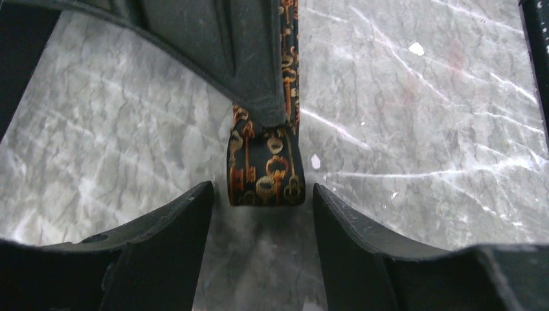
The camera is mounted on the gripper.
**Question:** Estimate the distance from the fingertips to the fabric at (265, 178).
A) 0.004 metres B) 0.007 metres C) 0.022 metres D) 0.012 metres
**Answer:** C

